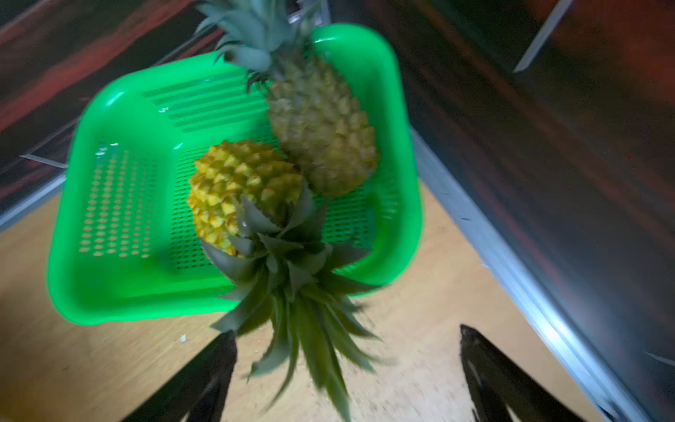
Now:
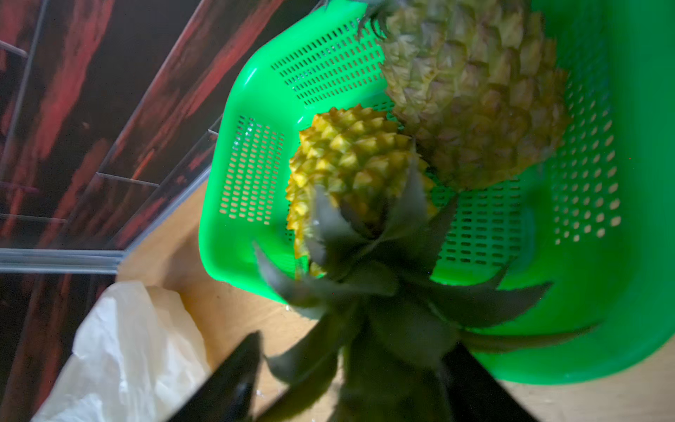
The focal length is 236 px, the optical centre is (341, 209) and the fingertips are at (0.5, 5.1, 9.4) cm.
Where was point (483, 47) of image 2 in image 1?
[330, 113]
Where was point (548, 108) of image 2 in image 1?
[367, 148]
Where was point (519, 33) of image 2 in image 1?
[348, 107]
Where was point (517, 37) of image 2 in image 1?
[347, 109]
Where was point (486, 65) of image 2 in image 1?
[334, 123]
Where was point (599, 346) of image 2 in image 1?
[396, 259]
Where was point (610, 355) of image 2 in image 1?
[399, 261]
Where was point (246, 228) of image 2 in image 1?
[118, 264]
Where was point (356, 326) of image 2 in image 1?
[281, 277]
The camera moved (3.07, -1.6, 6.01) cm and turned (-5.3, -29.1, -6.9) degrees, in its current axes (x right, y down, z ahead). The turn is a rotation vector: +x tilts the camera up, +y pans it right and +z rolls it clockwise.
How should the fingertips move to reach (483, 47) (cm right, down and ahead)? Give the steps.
Same point in image 1: (330, 113)
Lens distortion: small
Corrected for the turn = (330, 113) rotated by (5.3, 29.1, 6.9) degrees = (477, 78)
Parallax in y = 78 - 47 = 31 px
Pixels from centre = 78 - 209 = -131 px
Depth = (focal length * move down - pixels from centre * move ahead) / parallax = (236 * (-1.6) - (-131) * 6.01) / 31 = (-377.6 - (-787.31)) / 31 = 409.71 / 31 = 13.2 cm
Right of the camera: about 7.9 cm
Down from the camera: about -8.5 cm
Offset = (right, down, depth) - fingertips = (7.9, -8.5, 13.2) - (0.5, 5.1, 9.4) = (7.4, -13.6, 3.8) cm
Between the fingers? no
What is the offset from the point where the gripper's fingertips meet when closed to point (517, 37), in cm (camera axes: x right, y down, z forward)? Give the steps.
Same point in image 1: (347, 109)
Lens distortion: small
Corrected for the turn = (347, 109) rotated by (5.3, 29.1, 6.9) degrees = (502, 71)
Parallax in y = 71 - 37 = 34 px
Pixels from centre = 71 - 209 = -138 px
Depth = (focal length * move down - pixels from centre * move ahead) / parallax = (236 * (-1.6) - (-138) * 6.01) / 34 = (-377.6 - (-829.38)) / 34 = 451.78 / 34 = 13.3 cm
Right of the camera: about 9.9 cm
Down from the camera: about -9.0 cm
Offset = (right, down, depth) - fingertips = (9.9, -9.0, 13.3) - (0.5, 5.1, 9.4) = (9.4, -14.1, 3.9) cm
Between the fingers? no
